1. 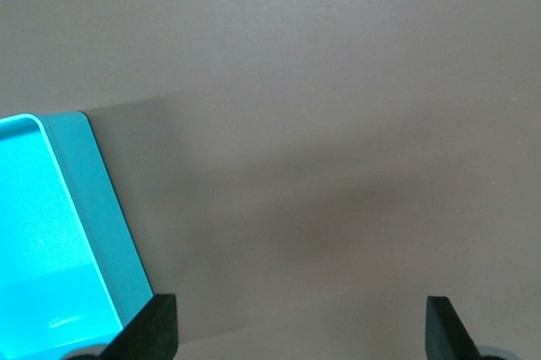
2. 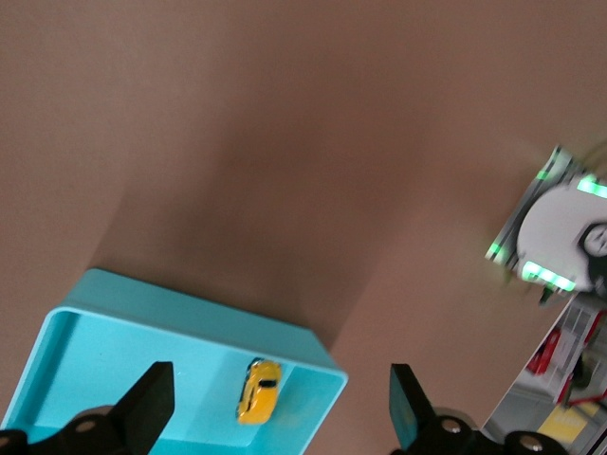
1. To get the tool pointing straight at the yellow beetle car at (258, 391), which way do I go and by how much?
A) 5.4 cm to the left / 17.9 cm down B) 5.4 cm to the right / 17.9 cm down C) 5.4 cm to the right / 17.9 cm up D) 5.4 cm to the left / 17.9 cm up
A
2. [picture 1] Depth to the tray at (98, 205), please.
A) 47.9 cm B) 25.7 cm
A
